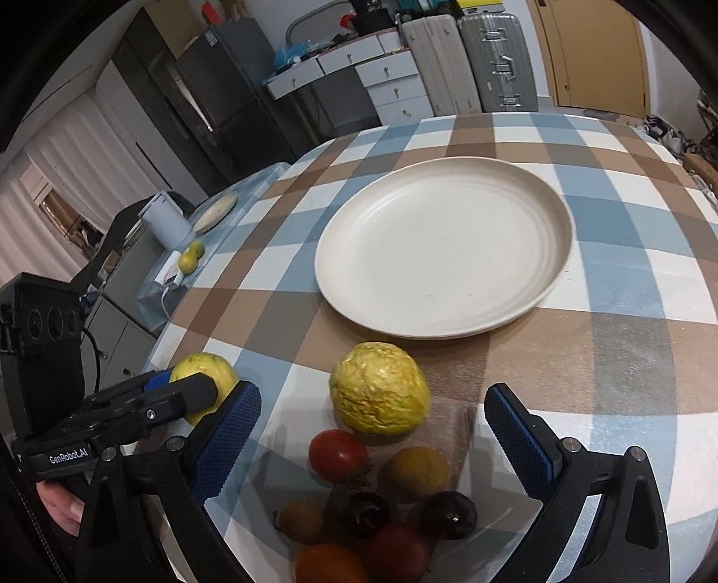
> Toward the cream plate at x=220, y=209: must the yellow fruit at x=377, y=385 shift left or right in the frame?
left
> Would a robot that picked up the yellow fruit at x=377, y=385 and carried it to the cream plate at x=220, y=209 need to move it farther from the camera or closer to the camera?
farther
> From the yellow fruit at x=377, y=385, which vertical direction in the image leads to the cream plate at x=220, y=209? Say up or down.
up
